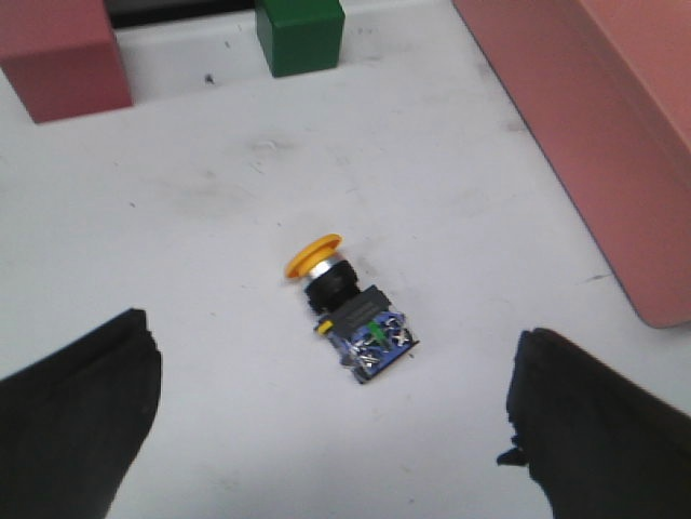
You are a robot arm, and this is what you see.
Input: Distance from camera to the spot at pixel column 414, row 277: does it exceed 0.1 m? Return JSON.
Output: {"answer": true}
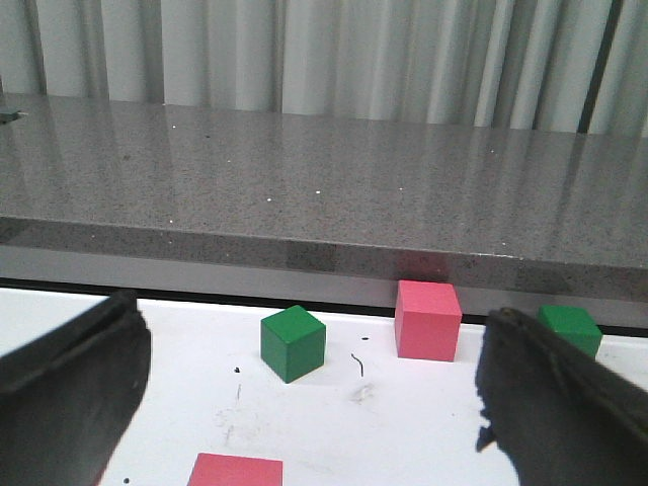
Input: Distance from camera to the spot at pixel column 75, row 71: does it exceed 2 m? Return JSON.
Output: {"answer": false}
